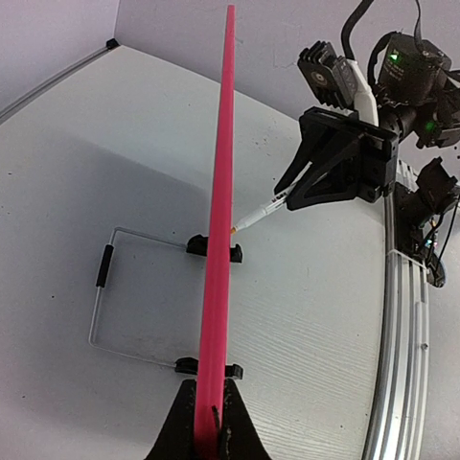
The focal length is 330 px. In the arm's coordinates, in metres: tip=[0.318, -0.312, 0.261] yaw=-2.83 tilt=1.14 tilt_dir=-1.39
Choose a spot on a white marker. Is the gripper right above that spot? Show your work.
White marker: at (278, 201)
Going straight down, the gripper lands at: (212, 389)
Offset right in the picture ~ 0.076 m
Offset up in the picture ~ 0.160 m
Picture right, in the arm's axes = (cos(yaw), sin(yaw)) = (cos(-2.83), sin(-2.83)) = (-0.952, -0.307)
Picture up, in the arm's axes = (-sin(yaw), cos(yaw)) = (0.307, -0.952)
Move = offset right * picture right + offset up * picture up = 0.076 * (-0.952, -0.307) + 0.160 * (0.307, -0.952) = (-0.023, -0.176) m
Goal = tip + move = (0.318, -0.312) + (-0.023, -0.176) = (0.295, -0.488) m
Length of the move = sqrt((-0.023)**2 + (-0.176)**2) = 0.177 m
Lined up (within 0.02 m)? 0.177 >= 0.02, so no
